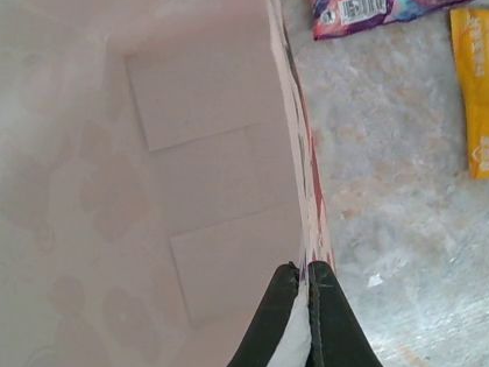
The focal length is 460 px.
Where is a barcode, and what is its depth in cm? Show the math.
Pixel: (361, 7)
Endpoints: (340, 13), (385, 2)
Apparent size = √((385 − 340)² + (13 − 2)²) = 46 px
Physical size ≈ 3.5 cm
Depth = focal length × physical size ÷ apparent size = 460 × 3.5 ÷ 46 = 35.0 cm
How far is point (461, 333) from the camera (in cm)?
35.5
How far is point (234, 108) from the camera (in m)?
0.347
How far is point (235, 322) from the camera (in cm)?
33.9
